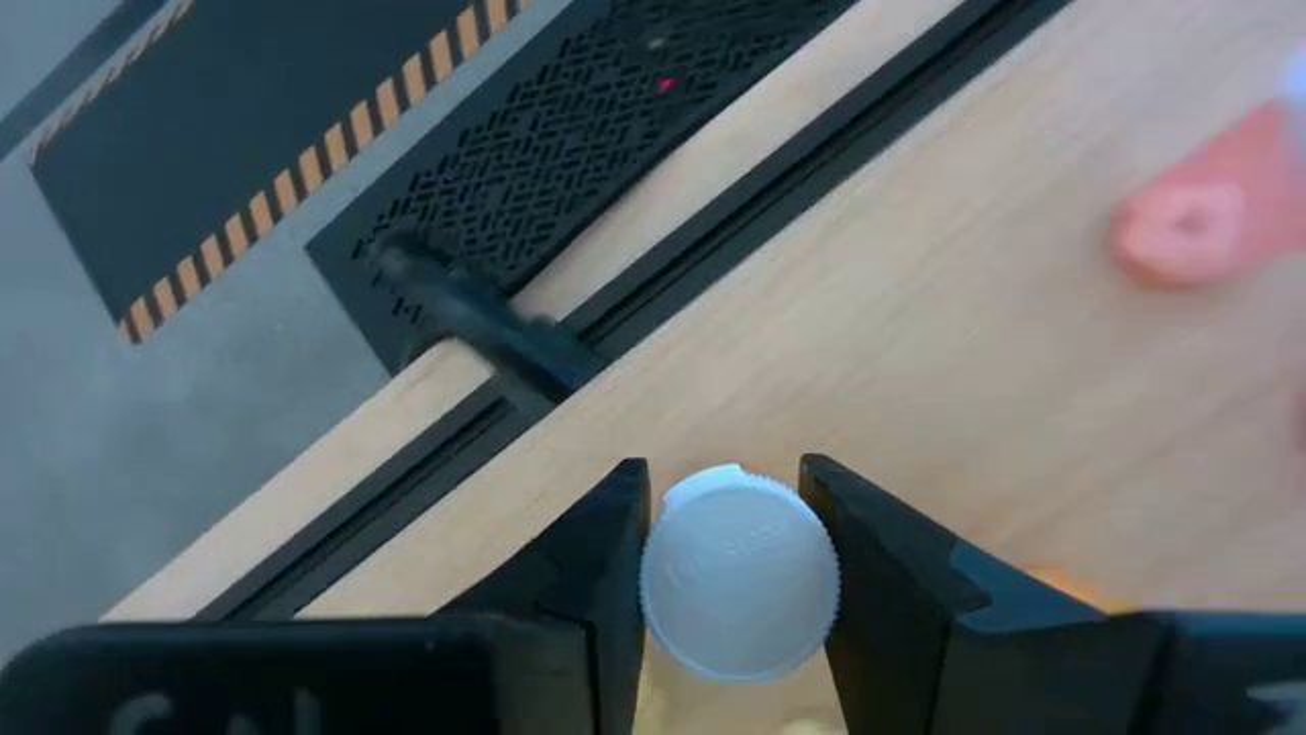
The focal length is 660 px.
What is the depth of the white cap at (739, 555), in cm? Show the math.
Physical span ≈ 2.7 cm
Endpoints: (739, 468), (739, 680)
Span in the image = 680 - 468 = 212 px
Distance from the camera = focal length * physical span / span in the image = 660 * 2.7 / 212 = 8.4 cm
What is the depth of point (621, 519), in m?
0.080
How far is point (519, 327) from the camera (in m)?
0.181
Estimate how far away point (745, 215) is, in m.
0.184
